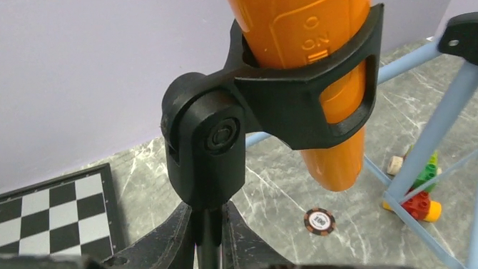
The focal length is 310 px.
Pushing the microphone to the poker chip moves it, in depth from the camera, farther
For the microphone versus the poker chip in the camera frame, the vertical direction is up.
